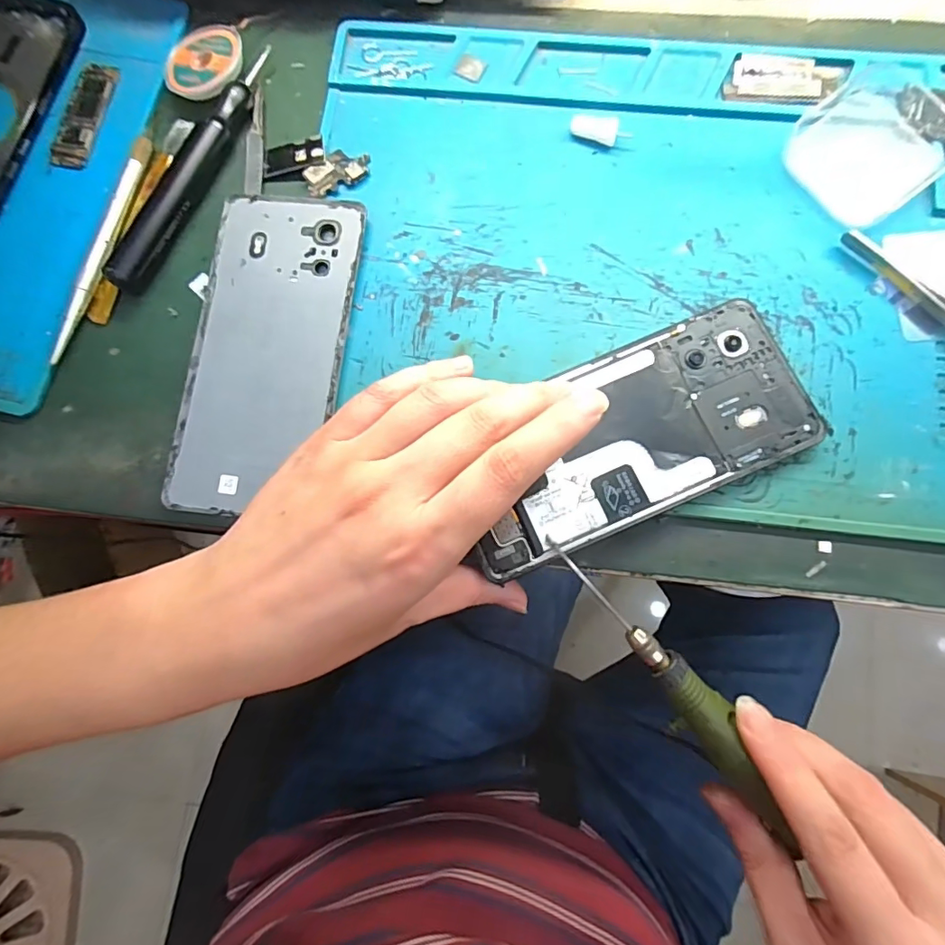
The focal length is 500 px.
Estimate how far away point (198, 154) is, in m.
0.246
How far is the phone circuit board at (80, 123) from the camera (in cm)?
26.3
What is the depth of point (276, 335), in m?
0.239
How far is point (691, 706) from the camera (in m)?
0.201
